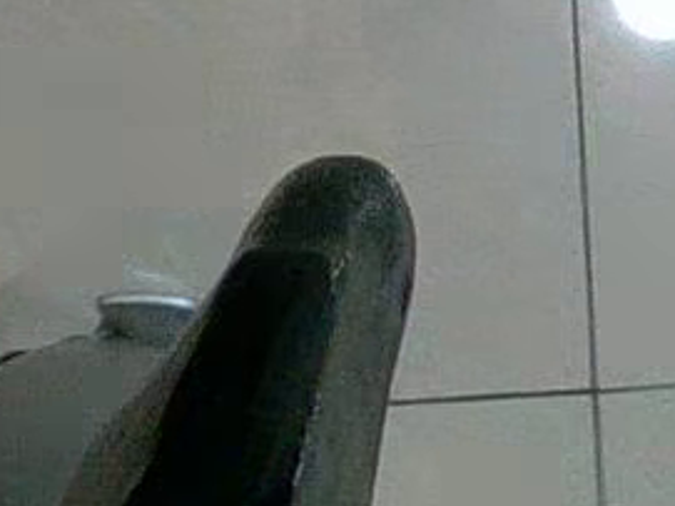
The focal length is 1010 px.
distance from camera to the spot at pixel <422, 128> (mm):
631
the spot at pixel <359, 130> depth value (mm):
629
the spot at pixel <399, 213> z distance from camera (mm):
100
nearer of the spot at pixel <185, 110> and the spot at pixel <364, 432>:
spot at pixel <364, 432>
